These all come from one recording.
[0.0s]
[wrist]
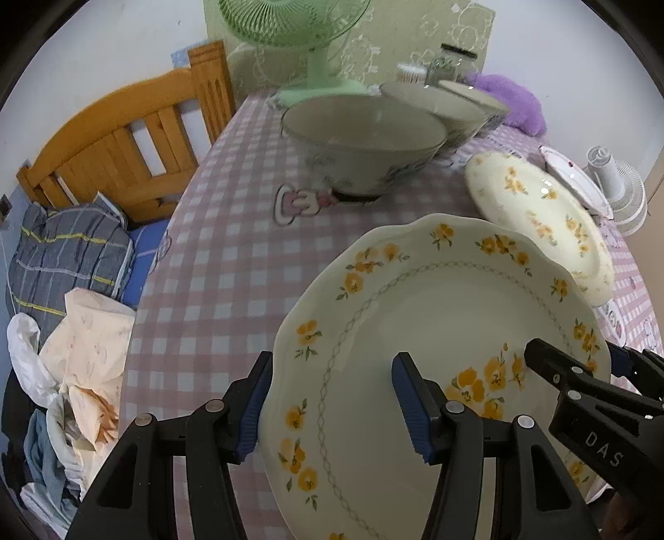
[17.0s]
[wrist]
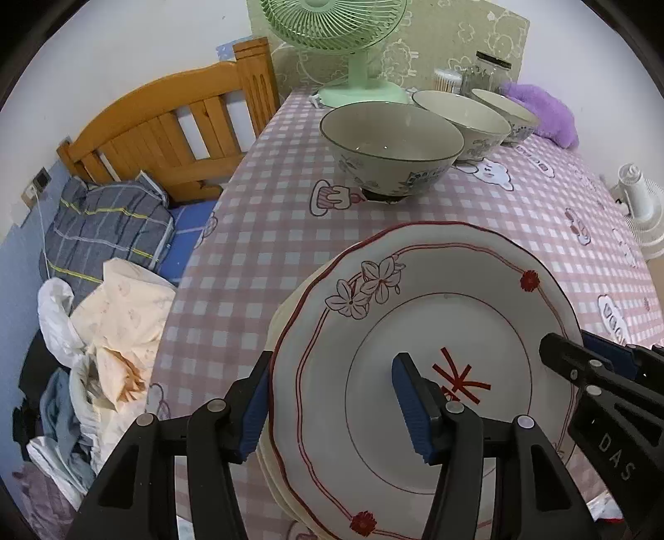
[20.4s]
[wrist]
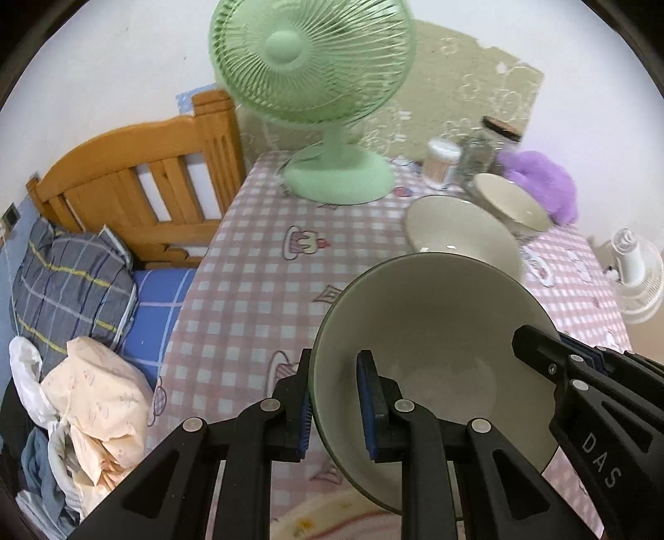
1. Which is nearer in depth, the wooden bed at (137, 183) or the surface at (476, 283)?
the surface at (476, 283)
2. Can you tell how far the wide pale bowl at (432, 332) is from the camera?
about 136 mm
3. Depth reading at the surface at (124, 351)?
about 481 mm
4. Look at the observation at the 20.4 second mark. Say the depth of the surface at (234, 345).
about 213 mm
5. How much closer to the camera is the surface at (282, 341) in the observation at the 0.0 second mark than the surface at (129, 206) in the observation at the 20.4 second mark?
400 mm
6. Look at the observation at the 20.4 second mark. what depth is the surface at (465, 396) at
about 128 mm
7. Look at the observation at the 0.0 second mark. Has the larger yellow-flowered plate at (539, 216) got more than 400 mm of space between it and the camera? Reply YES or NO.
NO
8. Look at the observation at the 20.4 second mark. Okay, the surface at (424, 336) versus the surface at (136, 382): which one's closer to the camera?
the surface at (424, 336)
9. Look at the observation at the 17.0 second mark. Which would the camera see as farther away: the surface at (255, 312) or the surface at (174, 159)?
the surface at (174, 159)
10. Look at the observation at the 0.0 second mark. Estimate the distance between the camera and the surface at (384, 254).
about 129 mm
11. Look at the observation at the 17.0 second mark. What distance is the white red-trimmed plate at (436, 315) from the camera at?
about 135 mm
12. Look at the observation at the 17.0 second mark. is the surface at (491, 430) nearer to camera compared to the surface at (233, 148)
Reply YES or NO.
YES
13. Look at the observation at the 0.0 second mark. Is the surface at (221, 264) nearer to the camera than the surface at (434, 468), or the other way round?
the surface at (434, 468)
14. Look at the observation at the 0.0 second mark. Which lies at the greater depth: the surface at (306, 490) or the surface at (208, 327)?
the surface at (208, 327)
